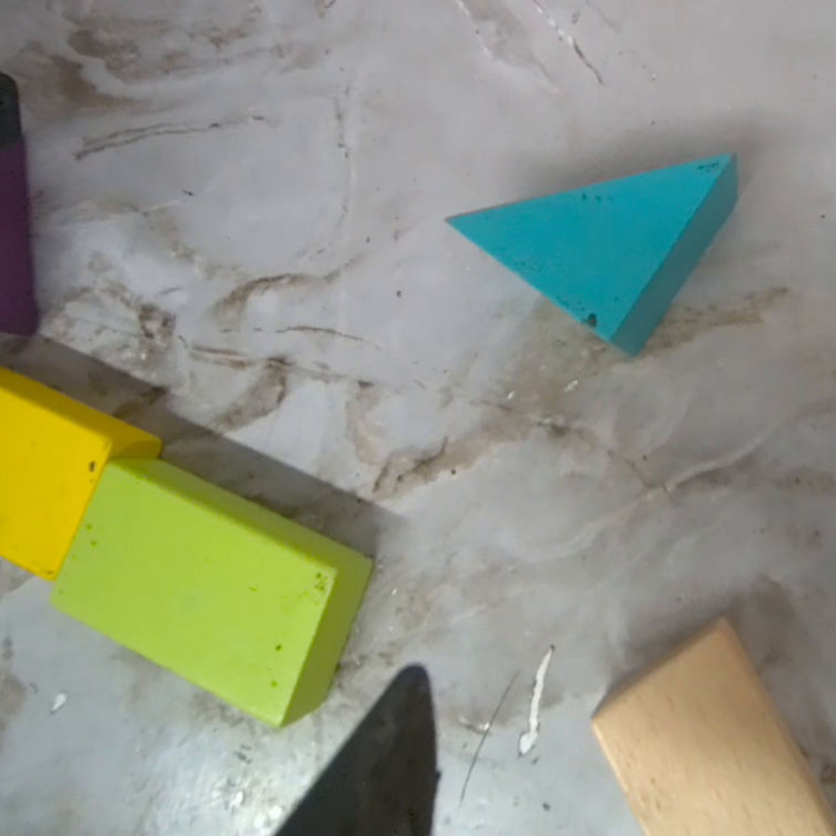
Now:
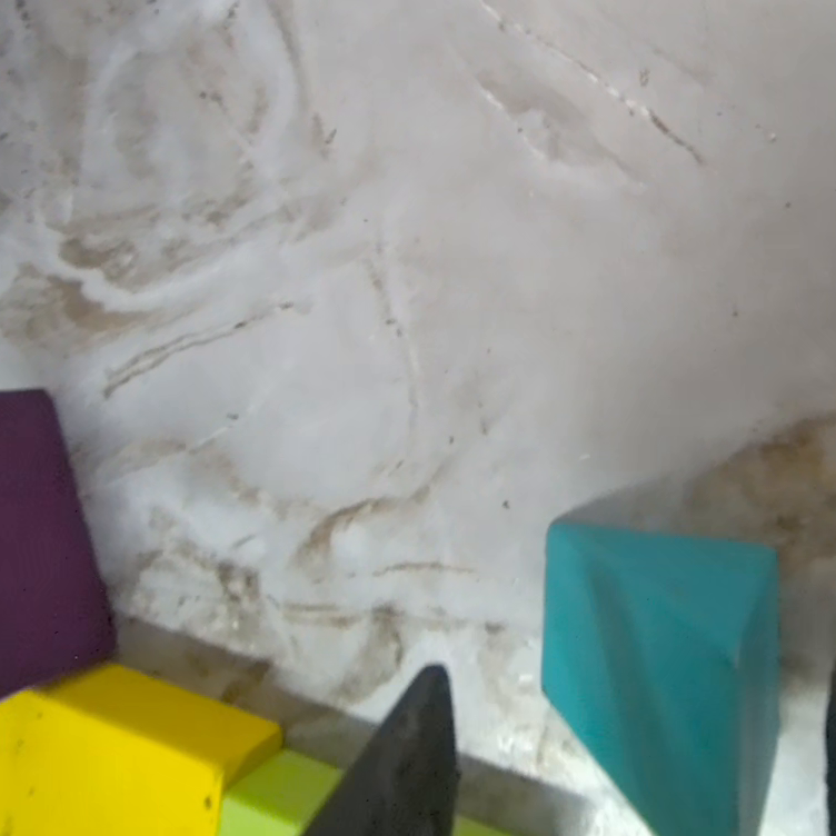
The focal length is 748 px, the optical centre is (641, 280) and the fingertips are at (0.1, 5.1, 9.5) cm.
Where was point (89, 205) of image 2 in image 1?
[107, 8]
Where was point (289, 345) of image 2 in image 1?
[252, 147]
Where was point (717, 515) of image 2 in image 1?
[555, 324]
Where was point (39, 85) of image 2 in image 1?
out of view
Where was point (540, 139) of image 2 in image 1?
[491, 42]
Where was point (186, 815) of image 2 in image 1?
[68, 474]
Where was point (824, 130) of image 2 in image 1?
[688, 80]
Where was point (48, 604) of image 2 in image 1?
out of view
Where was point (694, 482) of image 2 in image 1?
[544, 299]
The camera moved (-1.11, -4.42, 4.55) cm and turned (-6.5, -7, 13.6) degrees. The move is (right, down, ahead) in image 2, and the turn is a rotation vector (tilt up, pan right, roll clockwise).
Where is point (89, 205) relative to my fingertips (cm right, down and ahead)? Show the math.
Same point in image 1: (107, 8)
Lens distortion: small, but non-square pixels can throw off triangulation
Depth: about 16.9 cm
Right of the camera = (x - centre x) * depth / focal length = (89 - 641) * 16.9 / 748 = -12.5 cm
Down from the camera = (y - centre y) * depth / focal length = (205 - 280) * 16.9 / 748 = -1.7 cm
Offset = (right, down, depth) - fingertips = (-12.5, -1.7, 16.9) - (0.1, 5.1, 9.5) = (-12.6, -6.8, 7.4) cm
Between the fingers? no
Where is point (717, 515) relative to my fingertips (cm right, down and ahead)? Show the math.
Same point in image 1: (555, 324)
Lens distortion: small
With the camera's turn undone = (555, 324) rotated by (6.5, 7, -13.6) degrees = (649, 248)
Parallax in y = 248 - 515 = -267 px
Pixels from centre = 248 - 280 = -32 px
Depth = (focal length * move down - pixels from centre * move ahead) / parallax = (748 * (-4.42) - (-32) * 4.55) / (-267) = (-3306.16 - (-145.6)) / (-267) = -3160.56 / (-267) = 11.8 cm
Right of the camera: about 1.2 cm
Down from the camera: about 3.4 cm
Offset = (right, down, depth) - fingertips = (1.2, 3.4, 11.8) - (0.1, 5.1, 9.5) = (1.1, -1.7, 2.3) cm
Between the fingers? no
